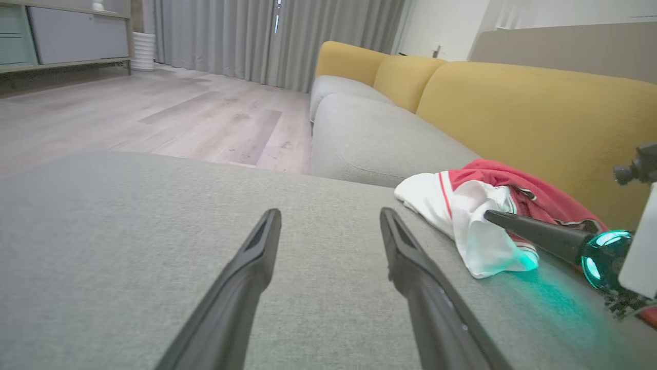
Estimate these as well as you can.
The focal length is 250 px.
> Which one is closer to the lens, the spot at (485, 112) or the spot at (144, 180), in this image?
I'd say the spot at (144, 180).
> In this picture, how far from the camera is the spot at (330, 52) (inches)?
Estimated at 98.4 inches.
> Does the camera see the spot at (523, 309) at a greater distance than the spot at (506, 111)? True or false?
False.
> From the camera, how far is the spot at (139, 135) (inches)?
Somewhere near 48.4 inches.
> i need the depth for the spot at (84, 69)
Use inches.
I'd estimate 82.8 inches.
